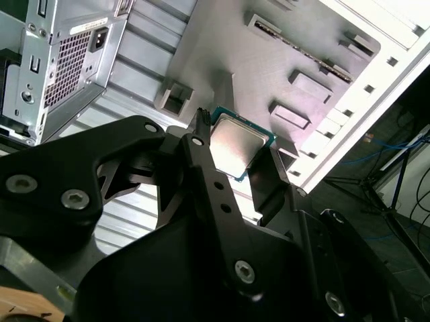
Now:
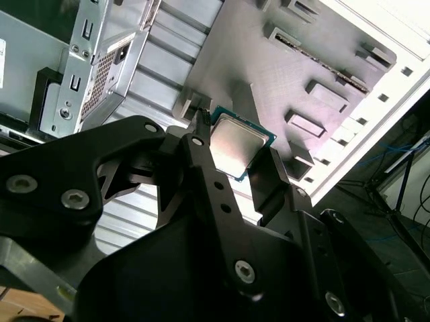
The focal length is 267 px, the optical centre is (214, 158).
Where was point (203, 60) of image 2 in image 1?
[184, 50]
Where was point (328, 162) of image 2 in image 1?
[315, 155]
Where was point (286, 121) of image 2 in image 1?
[270, 113]
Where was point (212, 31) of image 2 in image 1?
[192, 20]
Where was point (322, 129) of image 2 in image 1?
[307, 121]
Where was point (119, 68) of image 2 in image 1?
[98, 58]
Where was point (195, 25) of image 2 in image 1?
[174, 13]
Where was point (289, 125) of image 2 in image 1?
[273, 116]
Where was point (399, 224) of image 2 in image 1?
[395, 222]
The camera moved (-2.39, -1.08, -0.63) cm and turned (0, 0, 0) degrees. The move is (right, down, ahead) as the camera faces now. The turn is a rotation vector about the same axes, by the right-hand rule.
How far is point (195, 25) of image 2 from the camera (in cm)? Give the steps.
Match in image 1: (174, 13)
Lens distortion: small
Without the rotation = (174, 13) rotated by (0, 0, 0) degrees = (174, 13)
Parallax in x = 174 - 195 = -21 px
Pixels from centre = 174 - 214 = -40 px
Depth = (focal length * move right - pixels from centre * move ahead) / parallax = (267 * (-2.39) - (-40) * (-0.63)) / (-21) = (-638.13 - 25.2) / (-21) = -663.33 / (-21) = 31.6 cm
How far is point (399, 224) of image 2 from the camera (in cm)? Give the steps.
Match in image 1: (395, 222)
Lens distortion: small
Without the rotation = (395, 222) rotated by (0, 0, 0) degrees = (395, 222)
Parallax in x = 395 - 399 = -4 px, too small to triangulate
Depth by eye: about 110.0 cm
